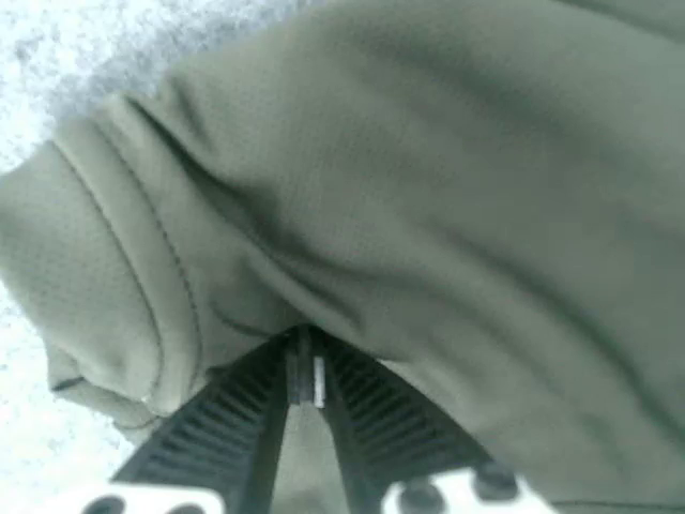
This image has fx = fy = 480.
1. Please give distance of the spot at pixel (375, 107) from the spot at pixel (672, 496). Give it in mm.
Around 163 mm
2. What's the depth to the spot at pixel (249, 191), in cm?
Around 13.3 cm
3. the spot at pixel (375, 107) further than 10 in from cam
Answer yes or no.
No
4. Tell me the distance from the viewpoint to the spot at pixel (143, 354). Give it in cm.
Around 13.9 cm
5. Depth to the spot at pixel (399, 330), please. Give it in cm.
Around 14.8 cm
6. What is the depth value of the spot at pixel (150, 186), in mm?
Around 131 mm
